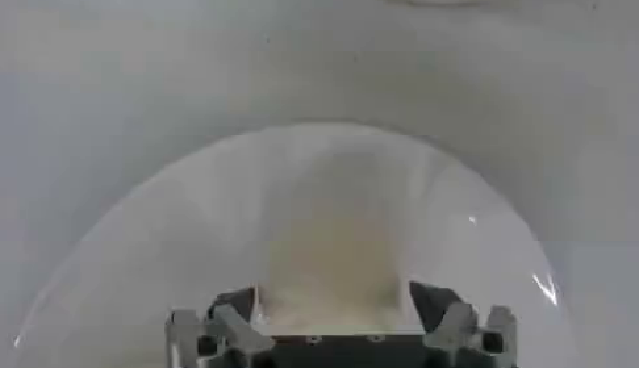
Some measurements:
I'd like the distance from the camera to the spot at (122, 205).
a: 20.6 cm
b: 13.2 cm
-> a
What's the as-the-crow-flies distance from the spot at (399, 304) to the spot at (166, 28)?
a: 13.8 cm
b: 9.6 cm
c: 19.9 cm
d: 28.8 cm
-> c
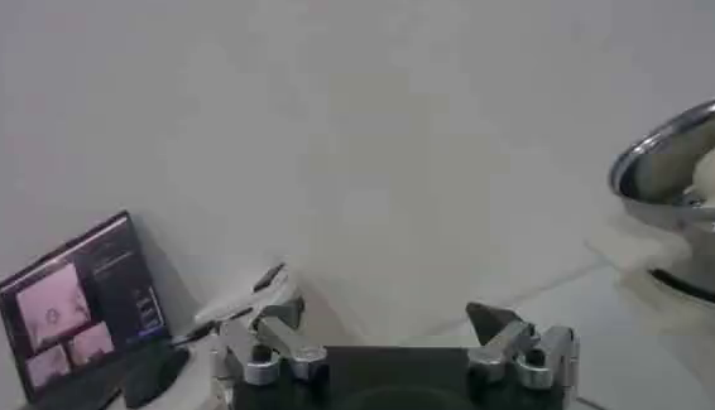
I'd like the distance from the camera to the spot at (574, 101).
a: 128.9 cm
b: 59.0 cm
c: 615.6 cm
d: 281.7 cm
-> b
What's the as-the-crow-flies distance from the spot at (423, 240) to the spot at (641, 385)?
a: 35.0 cm
b: 71.3 cm
c: 17.2 cm
d: 145.1 cm
-> a
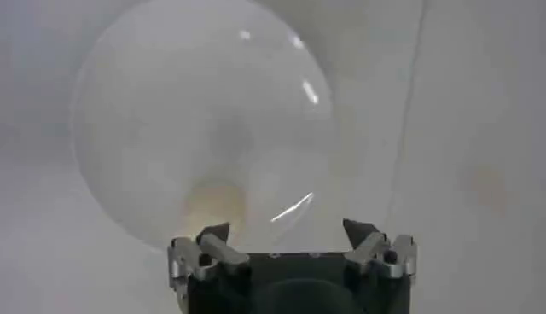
I'd like the distance from the camera to the spot at (154, 88).
a: 22.1 cm
b: 31.6 cm
-> b
What's the as-the-crow-flies distance from the spot at (154, 88) to the spot at (443, 127)?
a: 62.8 cm
b: 41.8 cm
c: 27.8 cm
-> b
